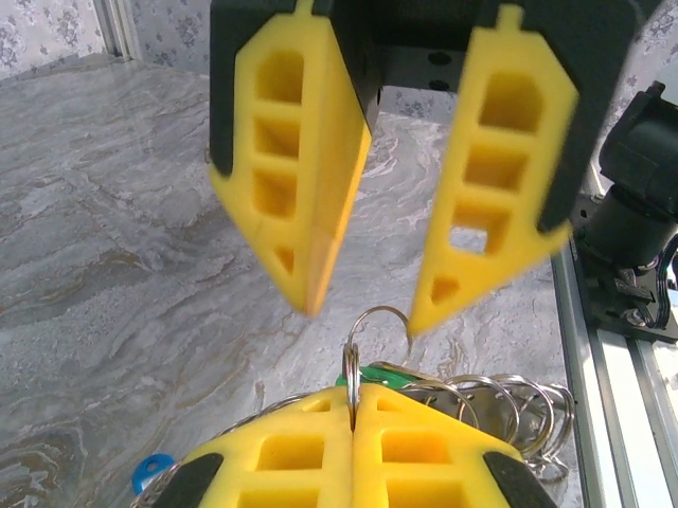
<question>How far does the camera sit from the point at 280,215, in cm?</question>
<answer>9.6</answer>
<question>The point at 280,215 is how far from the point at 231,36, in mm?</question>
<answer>38</answer>
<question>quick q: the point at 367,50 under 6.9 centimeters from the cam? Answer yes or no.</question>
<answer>no</answer>
